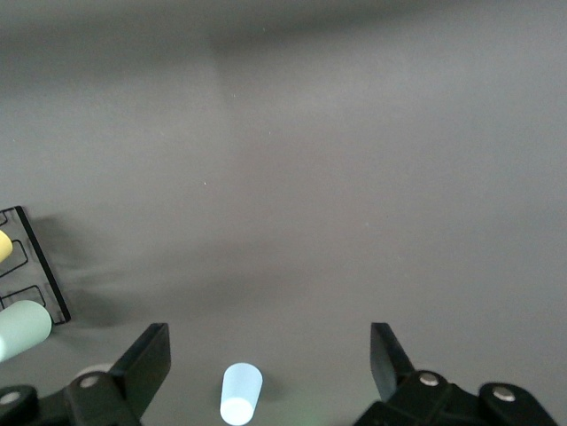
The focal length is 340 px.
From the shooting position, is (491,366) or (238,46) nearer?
(238,46)

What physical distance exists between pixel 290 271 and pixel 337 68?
349mm

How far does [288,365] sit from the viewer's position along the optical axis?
0.66 meters

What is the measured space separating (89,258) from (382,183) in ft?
1.75

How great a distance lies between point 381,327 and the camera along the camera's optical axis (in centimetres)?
13.9

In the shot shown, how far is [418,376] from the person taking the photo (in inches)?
4.14

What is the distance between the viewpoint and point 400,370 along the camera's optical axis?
0.11 metres

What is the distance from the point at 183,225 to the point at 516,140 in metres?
0.58

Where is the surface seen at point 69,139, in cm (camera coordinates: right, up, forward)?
(-35.9, 12.4, 56.4)

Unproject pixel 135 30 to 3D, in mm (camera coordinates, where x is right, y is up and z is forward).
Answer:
(-232, 285, 527)

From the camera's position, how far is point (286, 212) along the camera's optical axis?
1.950ft

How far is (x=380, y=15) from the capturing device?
52.5 centimetres

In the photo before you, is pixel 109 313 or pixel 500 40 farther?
pixel 109 313

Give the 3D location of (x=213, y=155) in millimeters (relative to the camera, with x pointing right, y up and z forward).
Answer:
(-120, 97, 571)

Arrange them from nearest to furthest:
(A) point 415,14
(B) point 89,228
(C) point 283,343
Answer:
(A) point 415,14, (B) point 89,228, (C) point 283,343

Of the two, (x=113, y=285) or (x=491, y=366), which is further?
(x=491, y=366)

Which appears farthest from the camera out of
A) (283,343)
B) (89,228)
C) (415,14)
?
(283,343)

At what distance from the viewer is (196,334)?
646mm

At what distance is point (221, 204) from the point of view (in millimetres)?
590

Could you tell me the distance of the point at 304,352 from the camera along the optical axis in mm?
658

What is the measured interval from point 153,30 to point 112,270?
0.41 meters

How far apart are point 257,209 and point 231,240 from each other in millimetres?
74

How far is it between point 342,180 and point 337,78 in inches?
6.46
